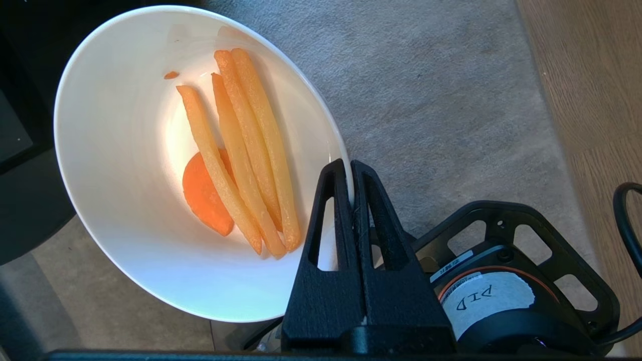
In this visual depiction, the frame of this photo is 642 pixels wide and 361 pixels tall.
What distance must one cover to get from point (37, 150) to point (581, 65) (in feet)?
3.048

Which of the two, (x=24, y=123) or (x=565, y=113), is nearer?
(x=24, y=123)

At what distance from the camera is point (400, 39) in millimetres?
693

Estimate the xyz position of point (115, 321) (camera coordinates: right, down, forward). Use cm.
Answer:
(-66.1, 44.3, 101.0)

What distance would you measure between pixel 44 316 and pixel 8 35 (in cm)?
108.7

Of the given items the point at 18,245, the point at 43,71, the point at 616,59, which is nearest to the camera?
the point at 43,71

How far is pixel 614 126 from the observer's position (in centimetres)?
66.0

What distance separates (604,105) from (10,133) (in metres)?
0.999

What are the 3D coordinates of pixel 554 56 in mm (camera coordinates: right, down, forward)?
(470, -255, 650)

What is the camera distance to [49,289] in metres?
1.027

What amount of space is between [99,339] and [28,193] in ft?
2.864

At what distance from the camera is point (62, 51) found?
361 millimetres

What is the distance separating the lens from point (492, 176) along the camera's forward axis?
2.389 feet

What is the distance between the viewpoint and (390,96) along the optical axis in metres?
0.724

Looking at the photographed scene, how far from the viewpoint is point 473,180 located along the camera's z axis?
29.11 inches

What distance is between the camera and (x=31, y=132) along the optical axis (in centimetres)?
38.4

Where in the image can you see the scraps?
(241,155)

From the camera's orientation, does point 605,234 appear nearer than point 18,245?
No
